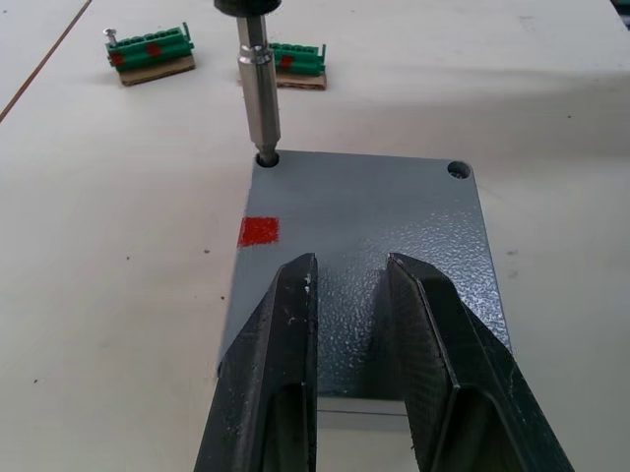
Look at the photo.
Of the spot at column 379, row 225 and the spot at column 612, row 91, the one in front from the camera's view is the spot at column 379, row 225.
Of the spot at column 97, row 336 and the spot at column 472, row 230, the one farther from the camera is the spot at column 97, row 336.
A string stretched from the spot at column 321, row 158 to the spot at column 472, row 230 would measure five centimetres.
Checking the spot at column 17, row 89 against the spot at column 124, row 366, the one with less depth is the spot at column 124, row 366.
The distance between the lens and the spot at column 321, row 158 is thirteen centimetres.
